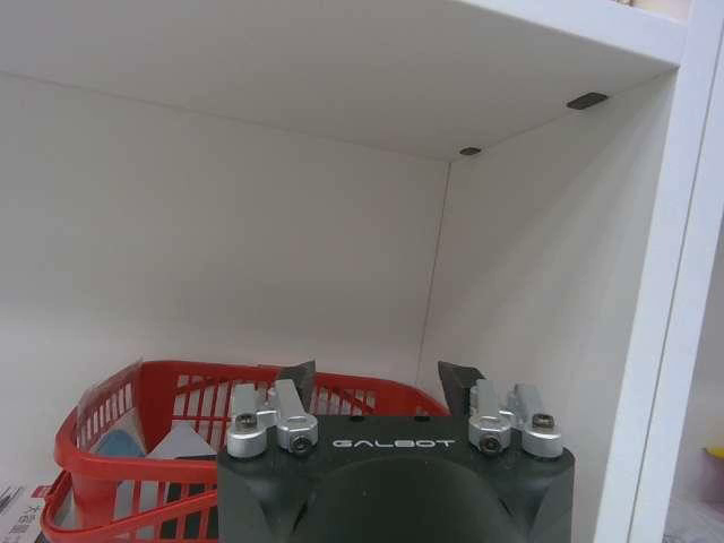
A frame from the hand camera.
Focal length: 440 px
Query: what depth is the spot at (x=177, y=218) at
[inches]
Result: 14.9 in.
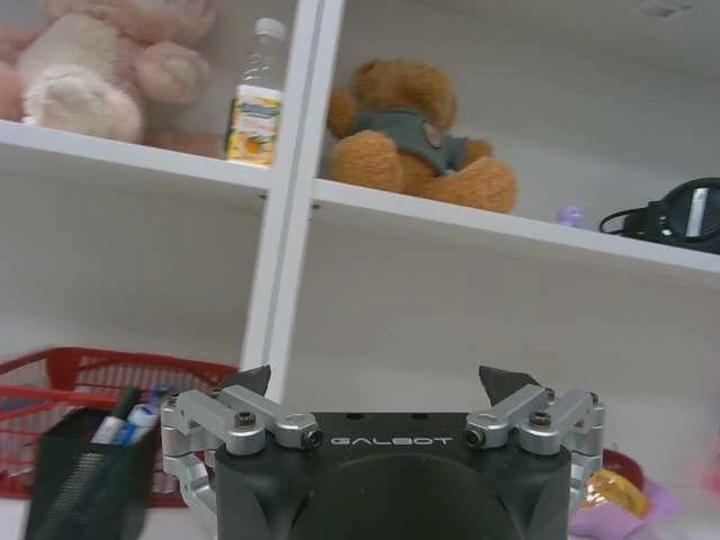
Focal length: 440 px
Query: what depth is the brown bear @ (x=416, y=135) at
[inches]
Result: 20.1 in.
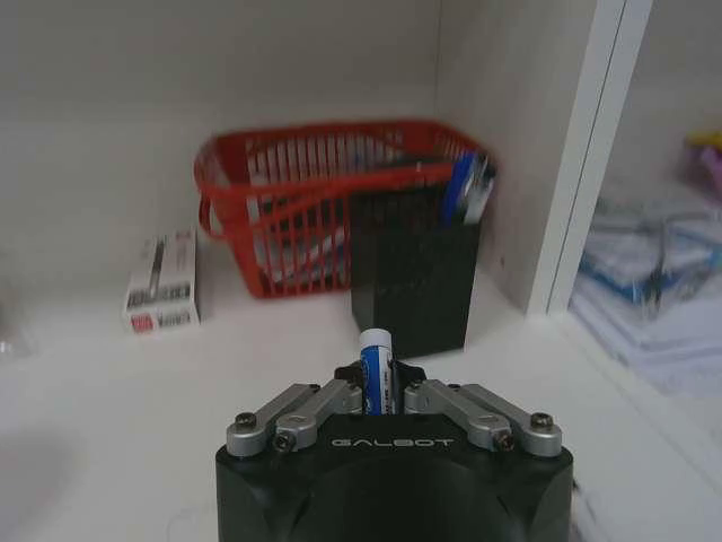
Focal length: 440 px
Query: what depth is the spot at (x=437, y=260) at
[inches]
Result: 11.2 in.
